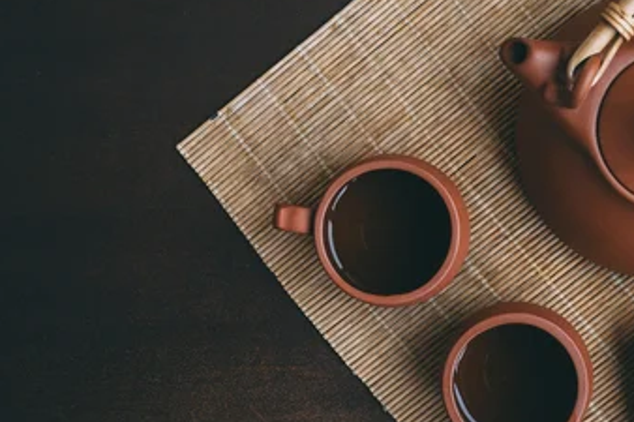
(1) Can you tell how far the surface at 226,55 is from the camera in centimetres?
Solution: around 73.9 cm
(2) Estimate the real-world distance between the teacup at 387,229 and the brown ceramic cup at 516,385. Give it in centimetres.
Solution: around 9.9 cm
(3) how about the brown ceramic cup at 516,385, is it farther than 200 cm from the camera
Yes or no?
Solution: no
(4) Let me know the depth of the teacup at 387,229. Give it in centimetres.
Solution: around 69.9 cm
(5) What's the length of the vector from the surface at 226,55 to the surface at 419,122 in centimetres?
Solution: around 10.6 cm
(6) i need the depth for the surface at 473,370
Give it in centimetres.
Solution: around 69.9 cm
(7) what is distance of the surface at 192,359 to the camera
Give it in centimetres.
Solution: around 74.9 cm
